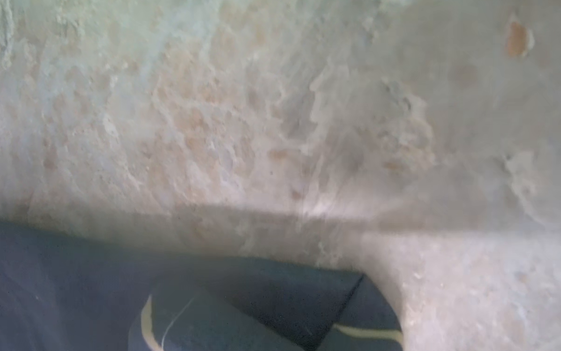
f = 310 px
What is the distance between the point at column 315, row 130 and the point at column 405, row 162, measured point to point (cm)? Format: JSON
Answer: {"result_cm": 3.6}
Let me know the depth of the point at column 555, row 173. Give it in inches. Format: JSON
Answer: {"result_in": 4.0}
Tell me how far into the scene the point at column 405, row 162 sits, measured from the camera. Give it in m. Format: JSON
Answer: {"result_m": 0.117}
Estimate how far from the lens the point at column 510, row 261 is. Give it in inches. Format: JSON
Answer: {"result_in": 4.4}
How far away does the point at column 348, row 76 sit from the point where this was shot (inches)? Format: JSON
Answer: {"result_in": 4.6}
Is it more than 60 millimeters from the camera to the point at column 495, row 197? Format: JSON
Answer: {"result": true}
